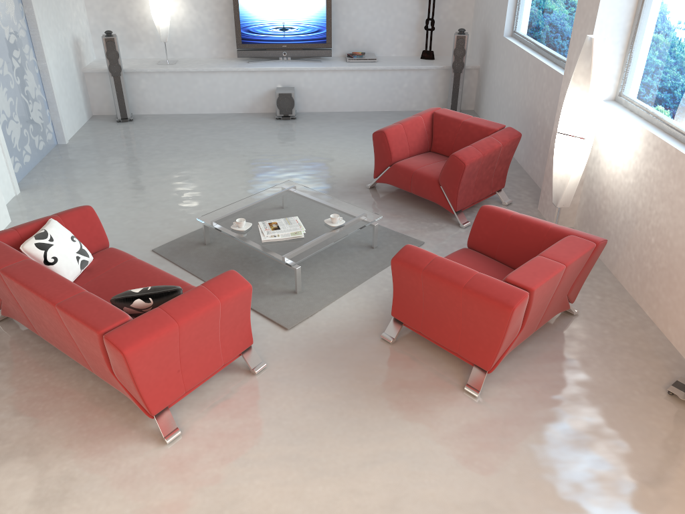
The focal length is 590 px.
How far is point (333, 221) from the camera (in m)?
4.95
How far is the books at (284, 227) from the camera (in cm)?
487.4
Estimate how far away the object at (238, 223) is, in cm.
490.4
